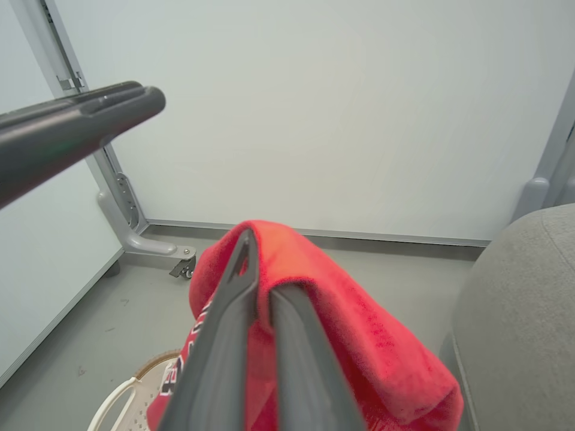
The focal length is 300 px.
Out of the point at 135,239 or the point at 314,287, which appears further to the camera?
the point at 135,239

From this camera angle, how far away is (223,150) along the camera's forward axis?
26.76 inches

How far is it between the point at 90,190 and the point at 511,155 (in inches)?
34.45

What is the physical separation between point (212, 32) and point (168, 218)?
0.518m

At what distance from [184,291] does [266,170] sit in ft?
1.211

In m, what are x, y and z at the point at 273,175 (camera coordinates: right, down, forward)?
(-0.034, -0.093, 0.696)

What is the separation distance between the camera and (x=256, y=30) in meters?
0.521

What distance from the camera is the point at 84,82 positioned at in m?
0.630

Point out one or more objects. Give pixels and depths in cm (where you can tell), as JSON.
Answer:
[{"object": "caster", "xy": [181, 269], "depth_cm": 71.8}, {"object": "red cloth", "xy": [377, 354]}]

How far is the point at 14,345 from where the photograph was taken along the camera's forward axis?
479 millimetres

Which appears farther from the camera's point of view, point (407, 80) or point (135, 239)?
point (135, 239)

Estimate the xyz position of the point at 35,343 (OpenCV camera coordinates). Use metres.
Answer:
(-0.503, 0.260, 0.521)

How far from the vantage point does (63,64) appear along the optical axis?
57.5cm

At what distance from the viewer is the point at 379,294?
68.8 centimetres

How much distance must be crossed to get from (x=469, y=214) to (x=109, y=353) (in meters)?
0.825

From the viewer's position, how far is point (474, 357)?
394 millimetres

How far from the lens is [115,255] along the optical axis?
72.7 centimetres
